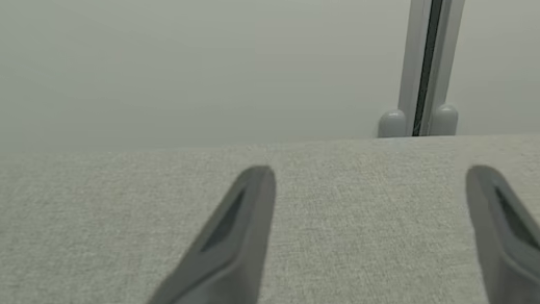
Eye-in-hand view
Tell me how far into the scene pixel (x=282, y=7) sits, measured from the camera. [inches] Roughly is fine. ~25 in.
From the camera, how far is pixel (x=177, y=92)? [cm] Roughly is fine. ~67 cm.
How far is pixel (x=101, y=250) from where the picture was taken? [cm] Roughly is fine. ~27 cm.
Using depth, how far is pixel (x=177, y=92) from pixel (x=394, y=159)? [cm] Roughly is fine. ~40 cm.
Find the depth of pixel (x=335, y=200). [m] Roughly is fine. ~0.29 m.
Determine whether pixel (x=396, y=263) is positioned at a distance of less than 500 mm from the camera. Yep.
